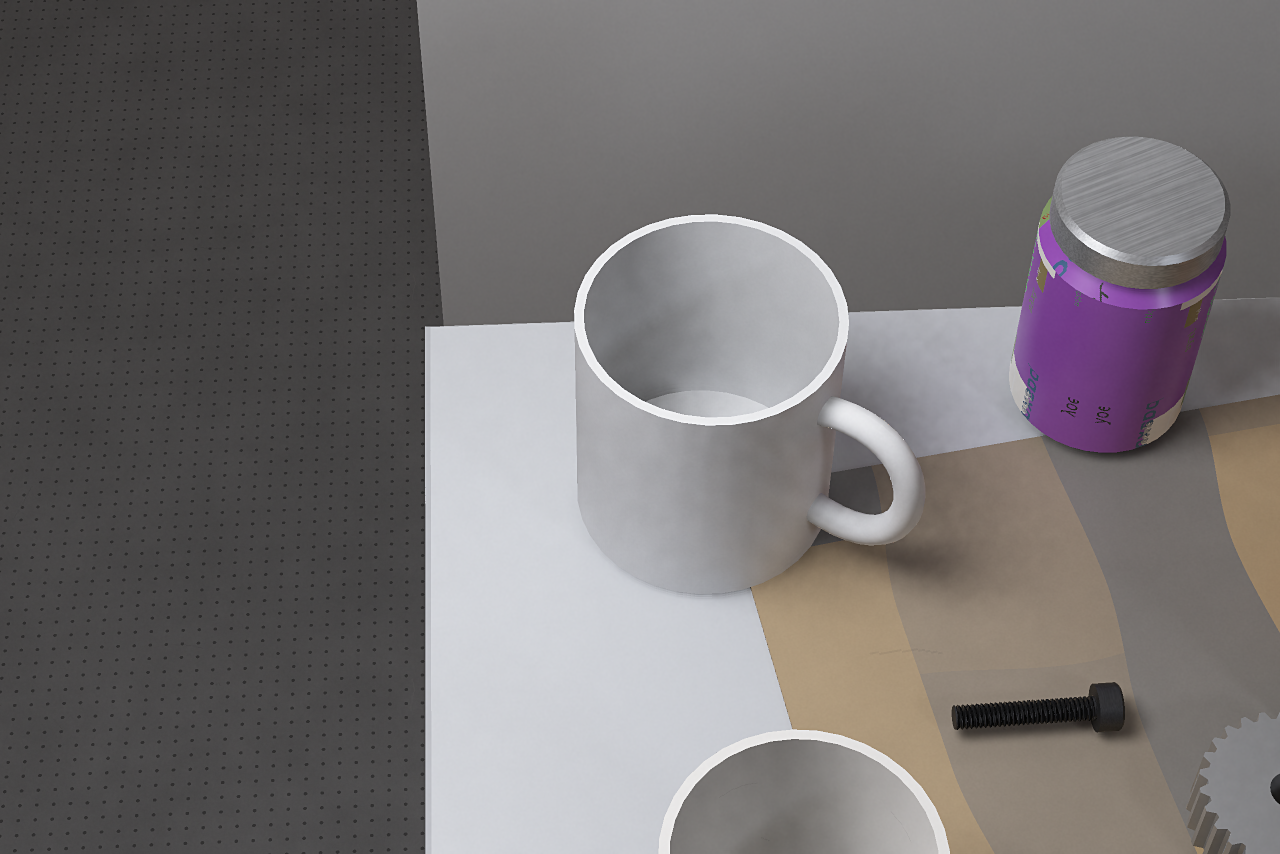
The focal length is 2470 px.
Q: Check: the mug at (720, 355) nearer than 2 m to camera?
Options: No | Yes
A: Yes
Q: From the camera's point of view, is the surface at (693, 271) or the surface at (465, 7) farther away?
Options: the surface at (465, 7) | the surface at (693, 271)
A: the surface at (465, 7)
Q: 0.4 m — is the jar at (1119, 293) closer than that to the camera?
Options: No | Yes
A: No
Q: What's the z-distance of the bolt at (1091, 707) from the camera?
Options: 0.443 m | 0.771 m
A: 0.771 m
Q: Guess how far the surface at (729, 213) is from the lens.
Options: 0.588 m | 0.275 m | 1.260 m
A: 1.260 m
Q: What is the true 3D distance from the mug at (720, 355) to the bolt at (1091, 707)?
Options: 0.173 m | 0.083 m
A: 0.173 m
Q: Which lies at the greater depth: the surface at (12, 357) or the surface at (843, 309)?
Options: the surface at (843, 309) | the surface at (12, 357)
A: the surface at (12, 357)
